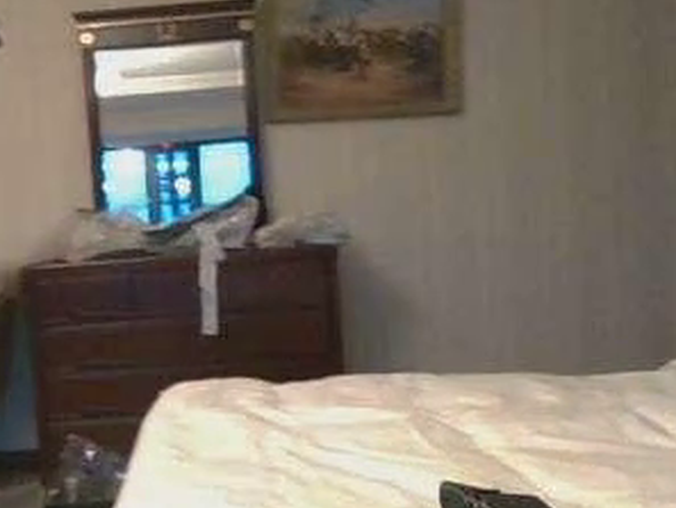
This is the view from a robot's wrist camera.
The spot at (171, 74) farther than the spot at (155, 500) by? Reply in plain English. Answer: About 2.66 metres.
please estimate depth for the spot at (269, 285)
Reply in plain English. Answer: It's roughly 3.32 metres from the lens.
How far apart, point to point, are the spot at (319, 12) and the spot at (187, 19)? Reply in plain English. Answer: The distance is about 0.55 metres.
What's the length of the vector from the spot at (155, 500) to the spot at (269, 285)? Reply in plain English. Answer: Somewhere around 2.28 metres.
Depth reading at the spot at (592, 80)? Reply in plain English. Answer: Depth: 4.00 metres.
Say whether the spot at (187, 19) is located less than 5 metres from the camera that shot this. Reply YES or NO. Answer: YES
